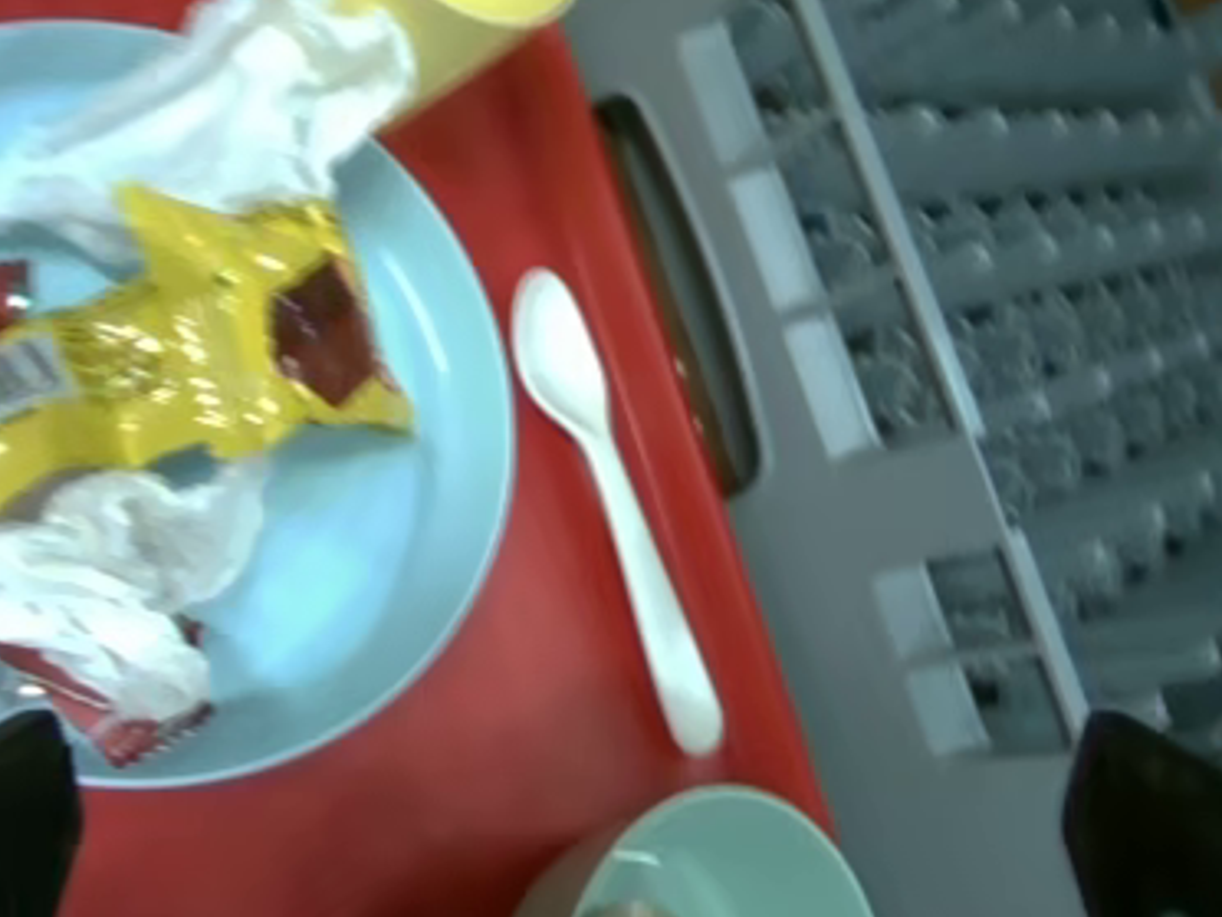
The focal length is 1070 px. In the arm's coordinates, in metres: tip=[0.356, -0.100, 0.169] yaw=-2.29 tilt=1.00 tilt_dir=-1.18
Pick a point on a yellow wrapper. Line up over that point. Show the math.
Yellow wrapper: pixel (218, 353)
Spot straight below the gripper: (120, 799)
Offset right in the image: about -0.009 m (measured parallel to the ground, though from here the point appears right of the landing spot)
Offset up in the image: about 0.076 m
Image right, in the arm's axes = (cos(yaw), sin(yaw)) = (cos(-2.29), sin(-2.29)) = (-0.659, -0.752)
Image up, in the arm's axes = (-sin(yaw), cos(yaw)) = (0.752, -0.659)
Move = offset right * image right + offset up * image up = -0.009 * (-0.659, -0.752) + 0.076 * (0.752, -0.659) = (0.063, -0.043) m
New position = tip + move = (0.356, -0.100) + (0.063, -0.043) = (0.419, -0.143) m
Length of the move = sqrt(0.063^2 + (-0.043)^2) = 0.076 m
Lined up before the move (within 0.02 m)? 0.076 >= 0.02, so no
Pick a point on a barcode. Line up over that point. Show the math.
Barcode: pixel (21, 379)
Spot straight below the gripper: (120, 799)
Offset right in the image: about -0.037 m
Offset up in the image: about 0.077 m
Image right, in the arm's axes = (cos(yaw), sin(yaw)) = (cos(-2.29), sin(-2.29)) = (-0.659, -0.752)
Image up, in the arm's axes = (-sin(yaw), cos(yaw)) = (0.752, -0.659)
Move = offset right * image right + offset up * image up = -0.037 * (-0.659, -0.752) + 0.077 * (0.752, -0.659) = (0.082, -0.023) m
New position = tip + move = (0.356, -0.100) + (0.082, -0.023) = (0.438, -0.123) m
Length of the move = sqrt(0.082^2 + (-0.023)^2) = 0.085 m
Lined up before the move (within 0.02 m)? 0.085 >= 0.02, so no
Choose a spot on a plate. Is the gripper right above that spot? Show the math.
Plate: pixel (339, 612)
Spot straight below the gripper: (120, 799)
Offset right in the image: about 0.051 m
Offset up in the image: about 0.047 m
Image right, in the arm's axes = (cos(yaw), sin(yaw)) = (cos(-2.29), sin(-2.29)) = (-0.659, -0.752)
Image up, in the arm's axes = (-sin(yaw), cos(yaw)) = (0.752, -0.659)
Move = offset right * image right + offset up * image up = 0.051 * (-0.659, -0.752) + 0.047 * (0.752, -0.659) = (0.002, -0.069) m
New position = tip + move = (0.356, -0.100) + (0.002, -0.069) = (0.358, -0.169) m
Length of the move = sqrt(0.002^2 + (-0.069)^2) = 0.069 m
Lined up (within 0.02 m)? 0.069 >= 0.02, so no
